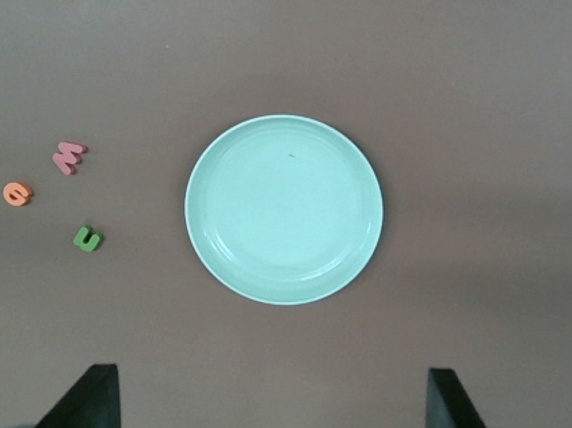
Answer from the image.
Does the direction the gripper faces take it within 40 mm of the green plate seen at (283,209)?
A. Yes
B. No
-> A
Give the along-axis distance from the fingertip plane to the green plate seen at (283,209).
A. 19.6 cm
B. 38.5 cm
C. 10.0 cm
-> B
